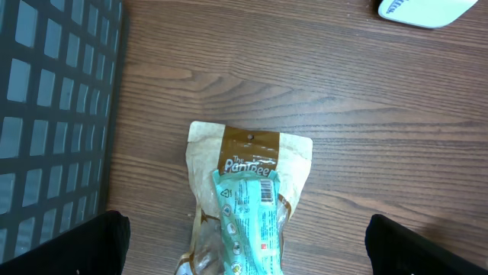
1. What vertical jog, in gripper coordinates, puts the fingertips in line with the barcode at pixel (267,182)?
Move 0.094 m down.
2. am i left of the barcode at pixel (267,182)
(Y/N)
Y
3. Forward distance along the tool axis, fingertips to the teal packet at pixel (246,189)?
That'd be 0.144 m.
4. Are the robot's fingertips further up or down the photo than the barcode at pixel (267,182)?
The robot's fingertips are further down in the photo.
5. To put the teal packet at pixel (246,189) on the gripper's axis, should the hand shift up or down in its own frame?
The gripper should go down.
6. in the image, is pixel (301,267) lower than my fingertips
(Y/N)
Y.
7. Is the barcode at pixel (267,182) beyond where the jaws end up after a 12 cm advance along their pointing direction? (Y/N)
Y
